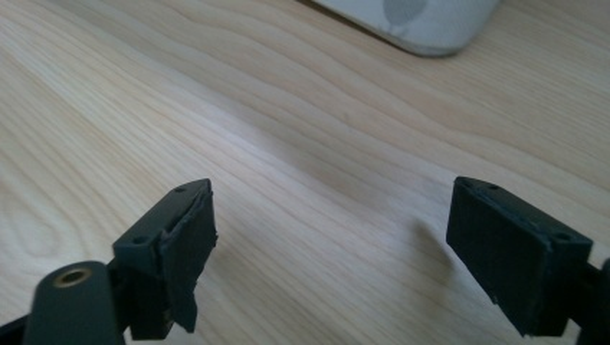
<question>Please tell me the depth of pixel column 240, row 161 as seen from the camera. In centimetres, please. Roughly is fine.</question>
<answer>12 centimetres</answer>
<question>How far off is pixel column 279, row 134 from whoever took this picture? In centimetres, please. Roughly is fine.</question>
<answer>13 centimetres</answer>
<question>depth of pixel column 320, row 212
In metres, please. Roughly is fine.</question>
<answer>0.11 metres</answer>
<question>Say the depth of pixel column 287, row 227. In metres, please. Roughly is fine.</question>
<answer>0.11 metres</answer>
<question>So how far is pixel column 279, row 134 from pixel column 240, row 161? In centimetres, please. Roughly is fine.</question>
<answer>2 centimetres</answer>
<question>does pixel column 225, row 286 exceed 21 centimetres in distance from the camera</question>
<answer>Nope</answer>
